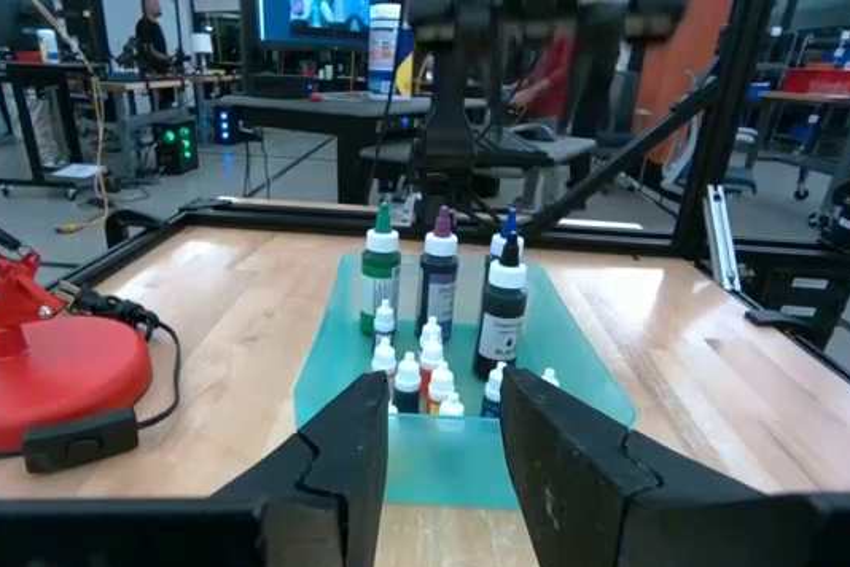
how much further does the gripper need to advance to be level with the tall dark-capped plastic bottles near (505, 303)
In millimetres, please.
=> 249 mm.
Give me the side offset to the tall dark-capped plastic bottles near (505, 303), measured from the fingertips. In millimetres, please.
=> Right 70 mm.
